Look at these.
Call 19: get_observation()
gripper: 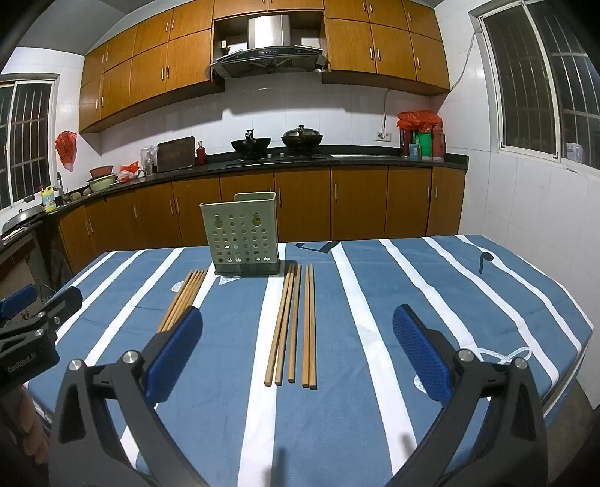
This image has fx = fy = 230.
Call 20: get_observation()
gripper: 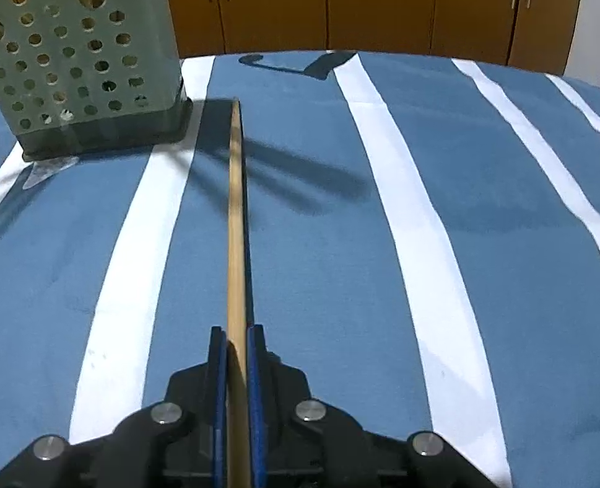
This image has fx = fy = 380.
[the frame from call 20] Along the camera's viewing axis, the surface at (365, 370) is 133 millimetres out.
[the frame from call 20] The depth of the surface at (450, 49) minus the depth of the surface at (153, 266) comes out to 1134 millimetres.
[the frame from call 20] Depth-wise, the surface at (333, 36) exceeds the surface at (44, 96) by 1065 millimetres.
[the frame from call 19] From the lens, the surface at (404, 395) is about 183 millimetres away.
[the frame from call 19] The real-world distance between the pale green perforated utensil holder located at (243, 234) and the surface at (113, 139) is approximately 2643 millimetres.
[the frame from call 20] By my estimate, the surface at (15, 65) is 164 millimetres from the camera.
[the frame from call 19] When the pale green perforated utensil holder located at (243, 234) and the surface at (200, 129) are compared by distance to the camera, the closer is the pale green perforated utensil holder located at (243, 234).
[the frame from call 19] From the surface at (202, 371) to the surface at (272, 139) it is 1985 millimetres.
